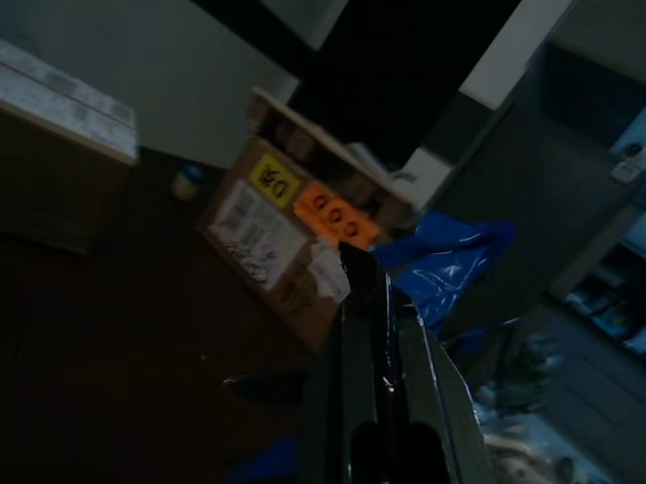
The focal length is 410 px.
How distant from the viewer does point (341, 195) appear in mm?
548

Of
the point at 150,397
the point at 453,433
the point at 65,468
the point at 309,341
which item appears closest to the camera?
the point at 453,433

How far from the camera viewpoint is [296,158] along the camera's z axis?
57.1 centimetres

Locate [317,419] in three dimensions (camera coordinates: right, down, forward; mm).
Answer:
(-2, 32, 73)

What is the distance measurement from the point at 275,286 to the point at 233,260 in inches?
3.26

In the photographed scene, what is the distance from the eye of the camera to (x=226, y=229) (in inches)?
24.01

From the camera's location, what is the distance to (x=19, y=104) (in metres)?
0.339

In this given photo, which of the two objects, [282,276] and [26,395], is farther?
[282,276]

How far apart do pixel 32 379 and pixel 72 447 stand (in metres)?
0.060

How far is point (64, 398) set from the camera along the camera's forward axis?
0.288 m

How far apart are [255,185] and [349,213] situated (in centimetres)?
15.4

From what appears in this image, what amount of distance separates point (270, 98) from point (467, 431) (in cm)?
56.4

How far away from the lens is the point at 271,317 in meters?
0.560

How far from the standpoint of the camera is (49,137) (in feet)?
1.141

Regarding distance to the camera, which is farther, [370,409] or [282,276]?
[282,276]

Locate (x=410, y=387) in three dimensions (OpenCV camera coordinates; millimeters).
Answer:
(15, 26, 73)

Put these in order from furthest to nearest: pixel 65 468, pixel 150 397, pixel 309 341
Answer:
1. pixel 309 341
2. pixel 150 397
3. pixel 65 468

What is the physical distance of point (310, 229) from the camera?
1.796ft

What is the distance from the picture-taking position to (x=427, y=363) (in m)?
0.079

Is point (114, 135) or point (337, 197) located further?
point (337, 197)

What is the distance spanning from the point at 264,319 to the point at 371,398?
0.488 metres

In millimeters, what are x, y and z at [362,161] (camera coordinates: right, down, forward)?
(51, -114, 591)
